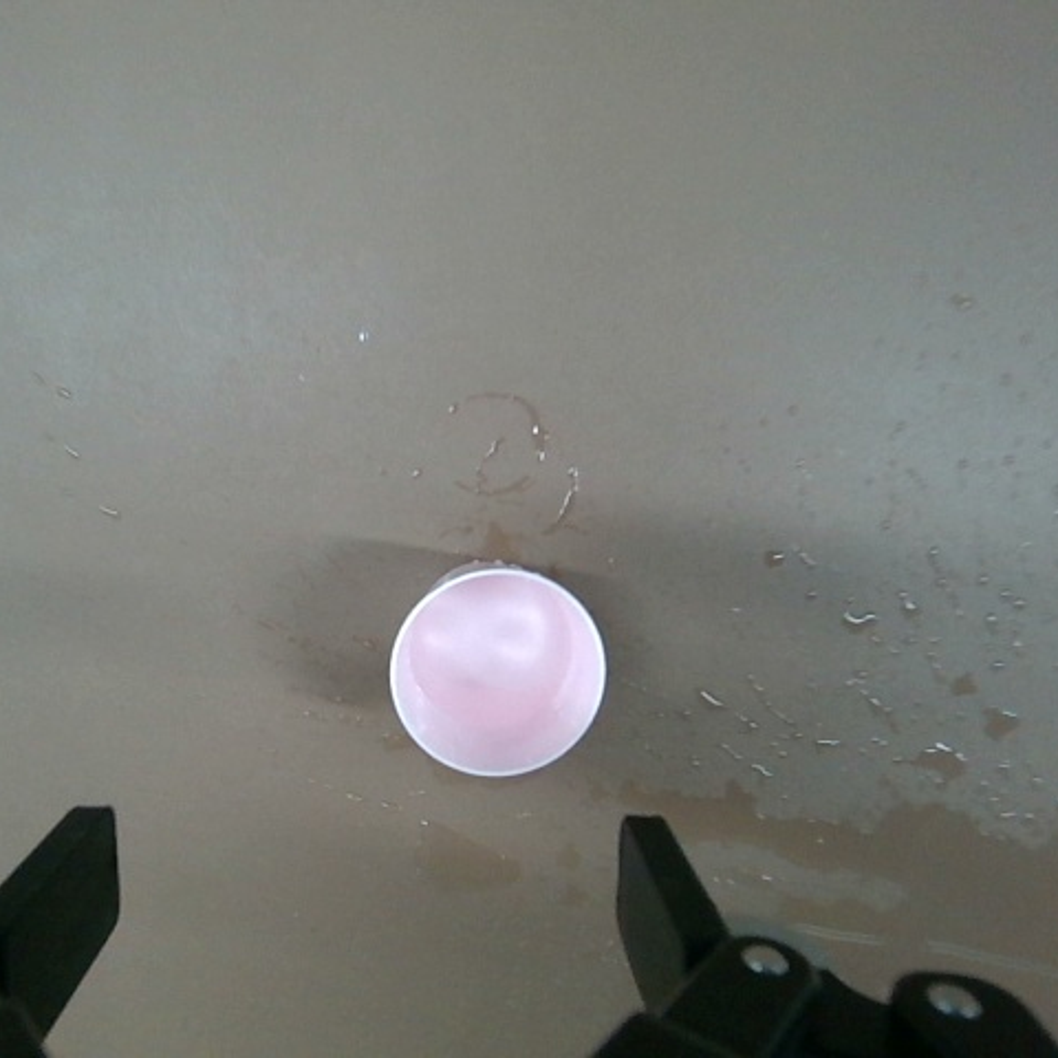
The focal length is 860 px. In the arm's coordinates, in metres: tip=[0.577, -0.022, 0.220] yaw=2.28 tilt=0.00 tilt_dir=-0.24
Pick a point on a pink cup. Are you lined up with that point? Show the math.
Pink cup: at (497, 655)
Spot straight below the gripper: (403, 631)
Error right in the picture ≈ 0.042 m
Error up in the picture ≈ -0.008 m
Picture right, in the arm's axes = (cos(yaw), sin(yaw)) = (cos(2.28), sin(2.28)) = (-0.651, 0.759)
Picture up, in the arm's axes = (-sin(yaw), cos(yaw)) = (-0.759, -0.651)
Move = error right × picture right + error up × picture up = 0.042 × (-0.651, 0.759) + (-0.008) × (-0.759, -0.651) = (-0.021, 0.037) m
Goal = tip + move = (0.577, -0.022) + (-0.021, 0.037) = (0.556, 0.015) m
Distance to move = √((-0.021)² + 0.037²) = 0.043 m
Lined up (within 0.02 m)? 0.043 ≥ 0.02, so no
